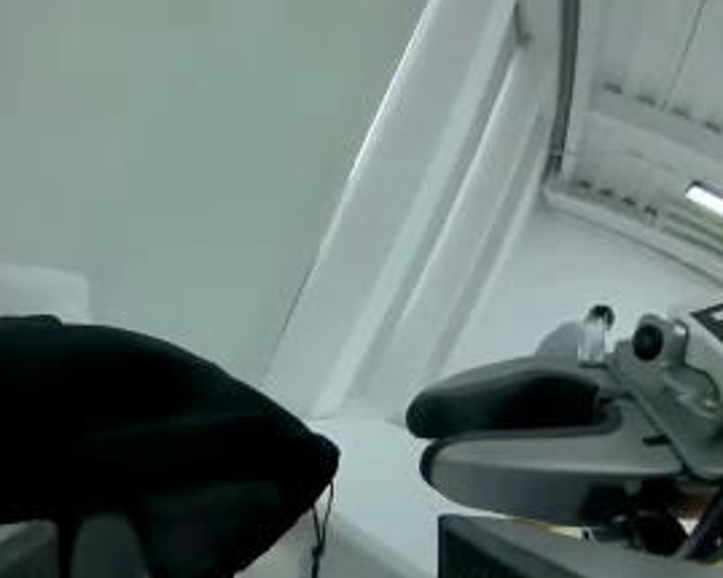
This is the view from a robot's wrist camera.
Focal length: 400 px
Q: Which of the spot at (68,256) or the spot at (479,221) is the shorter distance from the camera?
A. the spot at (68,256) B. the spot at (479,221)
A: A
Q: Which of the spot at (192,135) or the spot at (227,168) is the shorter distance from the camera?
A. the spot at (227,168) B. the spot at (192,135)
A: B
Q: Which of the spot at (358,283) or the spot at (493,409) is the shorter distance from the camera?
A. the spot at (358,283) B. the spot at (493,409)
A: B
